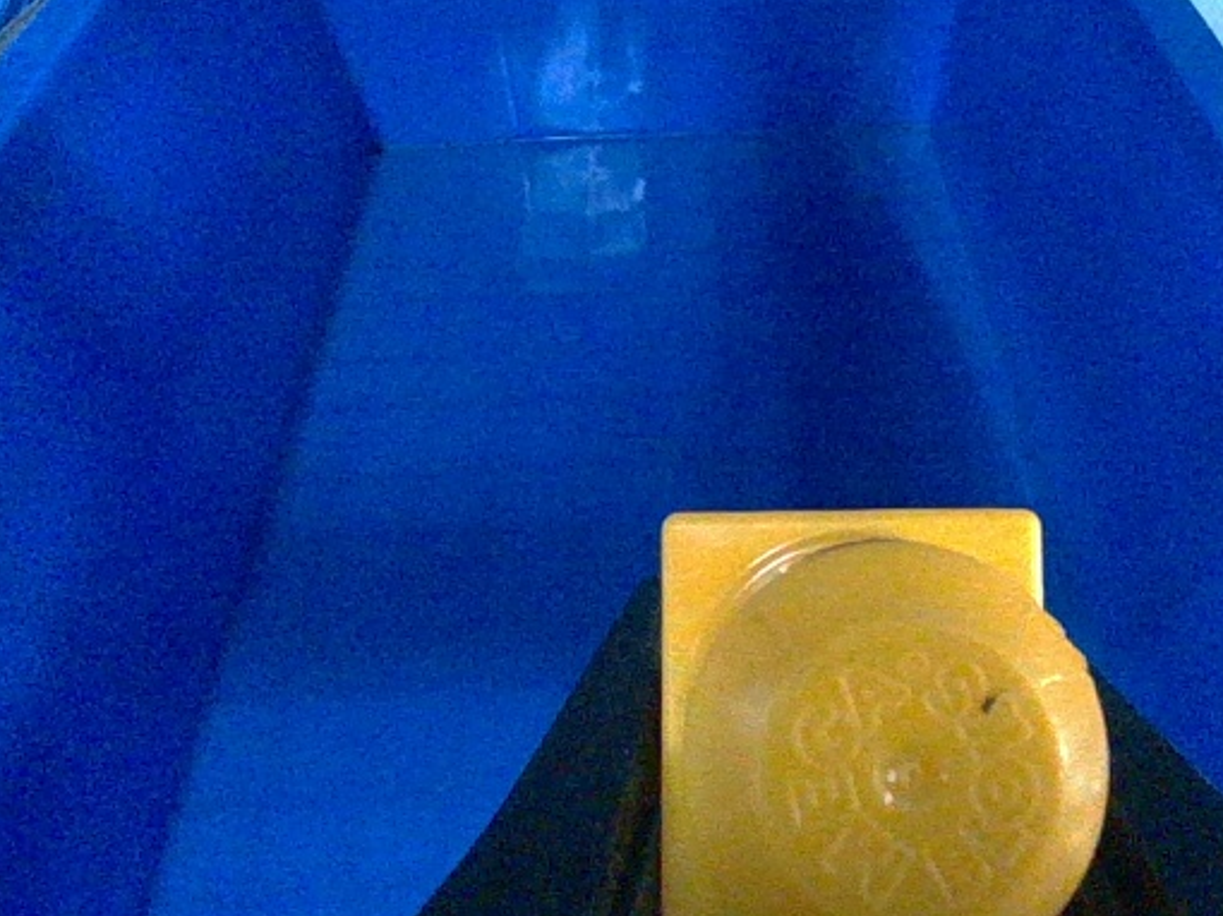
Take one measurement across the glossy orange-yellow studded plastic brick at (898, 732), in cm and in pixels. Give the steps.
Actual span ≈ 3.1 cm
Endpoints: (665, 732), (1104, 732)
Span in the image = 1104 - 665 = 439 px
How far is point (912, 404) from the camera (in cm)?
40.2
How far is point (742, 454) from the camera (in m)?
0.388
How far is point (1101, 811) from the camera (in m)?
0.066
